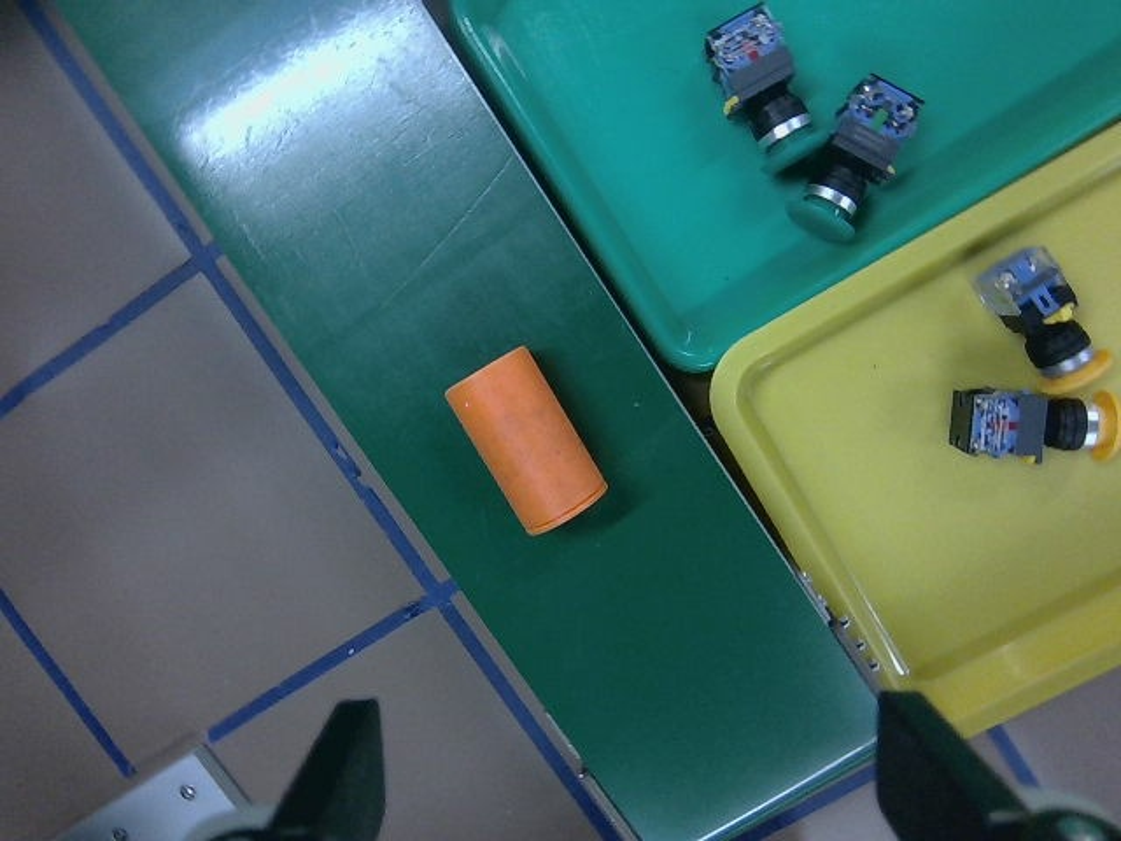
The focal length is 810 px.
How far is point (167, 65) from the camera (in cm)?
39.5
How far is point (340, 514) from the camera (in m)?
0.50
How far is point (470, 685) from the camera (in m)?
0.51
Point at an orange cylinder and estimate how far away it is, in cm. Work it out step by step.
Position in the image: (512, 416)
Endpoints: (483, 369), (572, 516)
Apparent size = sqrt((572 - 483)^2 + (516 - 369)^2) = 172 px
Real size ≈ 8.1 cm
Depth = focal length * real size / apparent size = 810 * 8.1 / 172 = 38.1 cm
